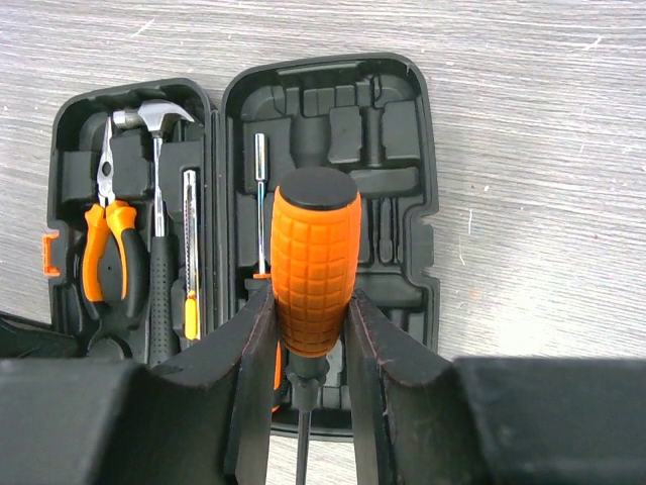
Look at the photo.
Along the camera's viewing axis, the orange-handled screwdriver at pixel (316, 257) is 11.2 cm out.
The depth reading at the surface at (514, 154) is 26.5 cm.
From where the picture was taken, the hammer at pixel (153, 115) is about 30.4 cm away.
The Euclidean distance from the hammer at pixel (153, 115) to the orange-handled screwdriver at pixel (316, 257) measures 25.2 cm.
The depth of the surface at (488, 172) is 26.9 cm.
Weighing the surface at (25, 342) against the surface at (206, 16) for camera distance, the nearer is the surface at (25, 342).
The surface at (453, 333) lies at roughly 27.3 cm from the camera.
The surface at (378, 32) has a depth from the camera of 28.7 cm.
